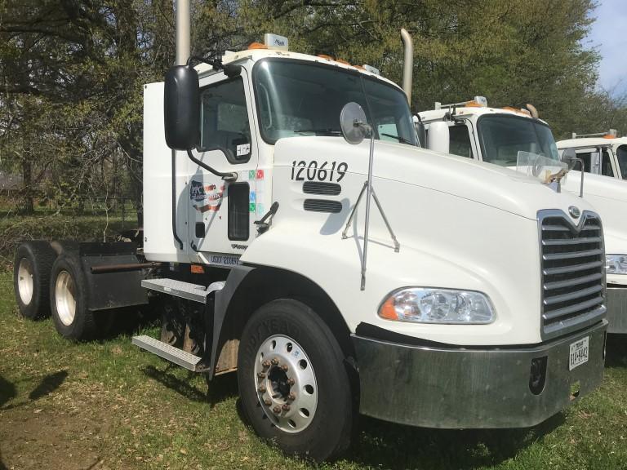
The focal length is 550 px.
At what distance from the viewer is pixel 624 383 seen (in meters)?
5.34

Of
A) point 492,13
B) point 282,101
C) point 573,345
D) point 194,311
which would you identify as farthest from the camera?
point 492,13

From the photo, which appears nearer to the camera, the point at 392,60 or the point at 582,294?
the point at 582,294

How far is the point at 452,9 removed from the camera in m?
14.0

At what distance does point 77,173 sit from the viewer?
1064cm

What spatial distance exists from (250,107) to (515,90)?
17076 millimetres

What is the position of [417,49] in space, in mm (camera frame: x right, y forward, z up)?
(2518, 13250, 4493)

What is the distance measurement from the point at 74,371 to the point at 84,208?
636cm

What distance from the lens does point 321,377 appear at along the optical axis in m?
3.22

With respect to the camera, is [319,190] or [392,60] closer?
[319,190]

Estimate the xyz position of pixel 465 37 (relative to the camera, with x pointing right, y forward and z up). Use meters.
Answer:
(3.91, 14.05, 5.08)

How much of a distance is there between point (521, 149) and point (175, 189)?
4.54m

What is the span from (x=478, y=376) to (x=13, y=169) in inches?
421

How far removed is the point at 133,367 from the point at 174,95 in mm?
2903

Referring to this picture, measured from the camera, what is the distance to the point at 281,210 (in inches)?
155

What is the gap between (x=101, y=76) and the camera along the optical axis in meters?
11.1

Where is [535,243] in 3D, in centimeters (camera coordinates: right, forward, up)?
(122, 302, -5)

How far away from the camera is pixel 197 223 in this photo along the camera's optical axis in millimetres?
4879

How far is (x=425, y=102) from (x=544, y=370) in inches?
597

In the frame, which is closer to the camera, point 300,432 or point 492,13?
point 300,432

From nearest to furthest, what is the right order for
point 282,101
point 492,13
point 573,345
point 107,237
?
point 573,345 → point 282,101 → point 107,237 → point 492,13

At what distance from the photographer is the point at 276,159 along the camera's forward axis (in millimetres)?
3998

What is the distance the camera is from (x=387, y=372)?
2938 mm
